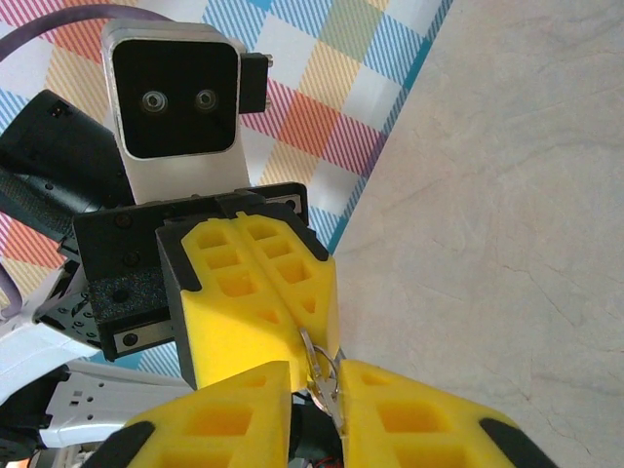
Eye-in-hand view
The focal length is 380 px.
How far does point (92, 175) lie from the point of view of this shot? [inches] Roughly 7.7 inches
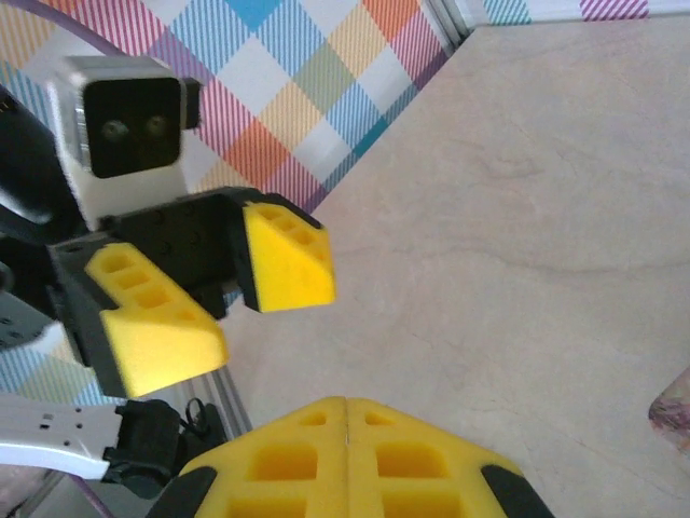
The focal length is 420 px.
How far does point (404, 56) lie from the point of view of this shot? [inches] Roughly 30.6 inches
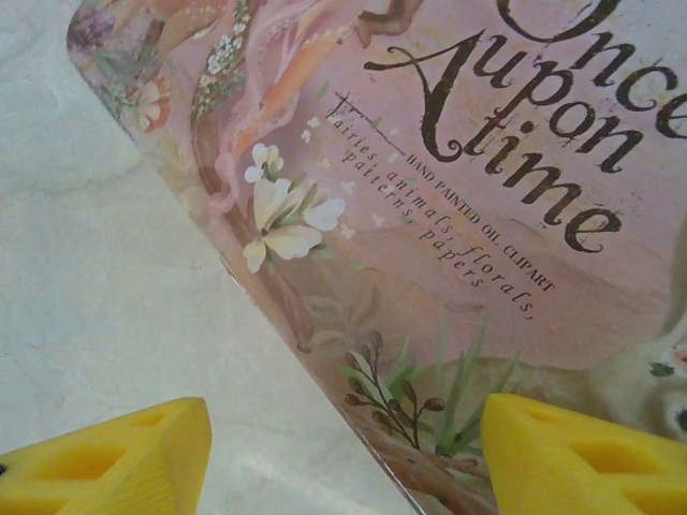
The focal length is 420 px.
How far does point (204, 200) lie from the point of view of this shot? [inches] Roughly 5.0 inches
